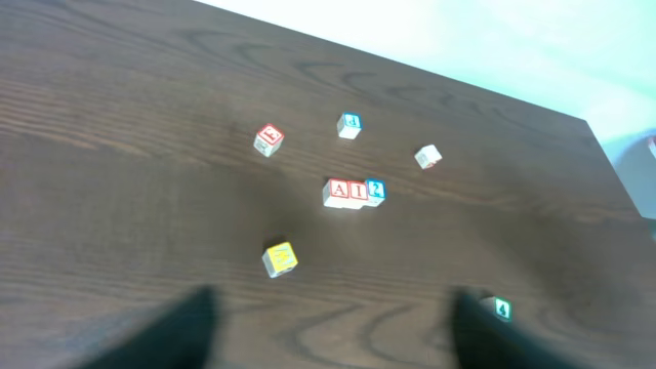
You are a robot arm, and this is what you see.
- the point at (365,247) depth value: 19 in
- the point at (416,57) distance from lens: 30 in
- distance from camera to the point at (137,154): 17 in
